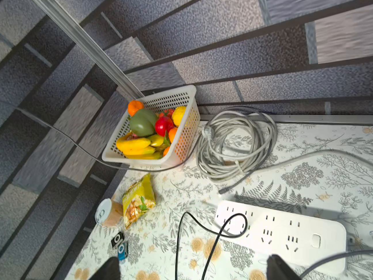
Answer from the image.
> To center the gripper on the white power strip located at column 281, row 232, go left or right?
Right, as far as I can tell.
